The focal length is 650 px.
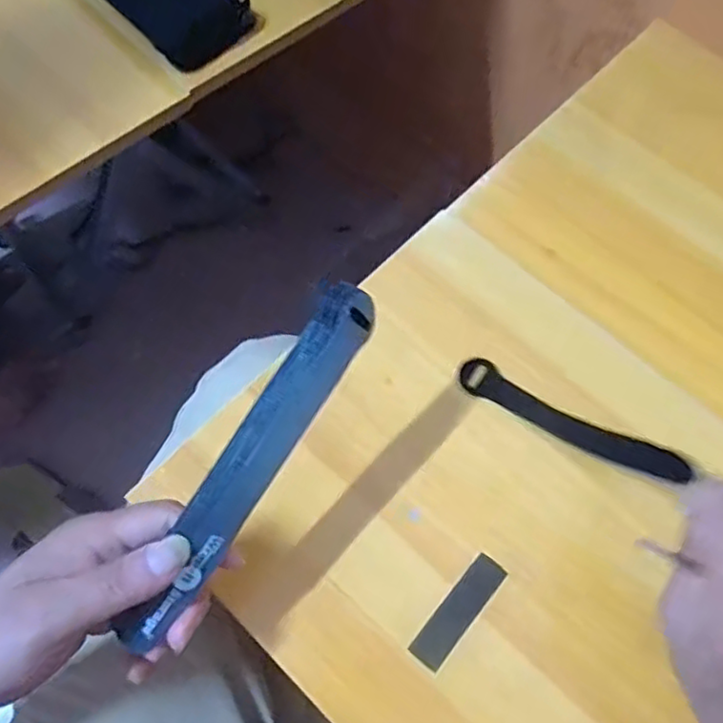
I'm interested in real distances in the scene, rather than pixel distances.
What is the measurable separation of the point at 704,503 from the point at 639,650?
11.2 cm

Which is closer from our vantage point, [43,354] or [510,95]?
[510,95]

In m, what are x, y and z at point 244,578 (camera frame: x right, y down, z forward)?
(-0.067, 0.125, 0.372)

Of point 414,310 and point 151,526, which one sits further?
point 414,310

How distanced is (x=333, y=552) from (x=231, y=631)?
0.087m

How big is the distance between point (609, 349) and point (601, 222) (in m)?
0.115

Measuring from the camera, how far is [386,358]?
0.427 metres

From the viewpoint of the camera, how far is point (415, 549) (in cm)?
38.6

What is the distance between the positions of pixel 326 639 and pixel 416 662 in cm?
5.2

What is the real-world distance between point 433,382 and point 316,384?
0.133m

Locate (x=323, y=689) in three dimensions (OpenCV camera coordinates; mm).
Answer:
(-21, 181, 358)

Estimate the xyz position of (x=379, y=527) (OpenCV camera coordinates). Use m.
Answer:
(0.011, 0.100, 0.390)

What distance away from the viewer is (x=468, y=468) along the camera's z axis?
1.340ft

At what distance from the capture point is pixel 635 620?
0.372m

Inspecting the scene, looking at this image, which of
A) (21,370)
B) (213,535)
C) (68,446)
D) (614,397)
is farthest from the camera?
(68,446)

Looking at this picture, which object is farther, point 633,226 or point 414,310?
point 633,226

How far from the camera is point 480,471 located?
408mm

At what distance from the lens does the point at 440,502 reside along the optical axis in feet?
1.307

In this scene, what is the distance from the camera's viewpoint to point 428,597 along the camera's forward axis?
37.6cm

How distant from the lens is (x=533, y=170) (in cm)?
49.4

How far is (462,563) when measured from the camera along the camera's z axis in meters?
0.384

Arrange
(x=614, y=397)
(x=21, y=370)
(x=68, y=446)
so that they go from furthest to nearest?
1. (x=68, y=446)
2. (x=21, y=370)
3. (x=614, y=397)

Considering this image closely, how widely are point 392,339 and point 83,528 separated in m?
0.219
